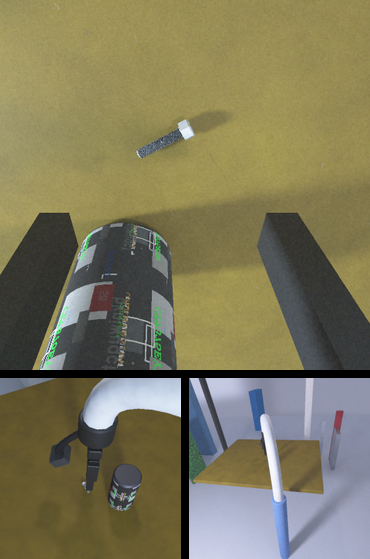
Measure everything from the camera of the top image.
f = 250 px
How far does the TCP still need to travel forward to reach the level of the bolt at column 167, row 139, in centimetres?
6.0 cm forward.
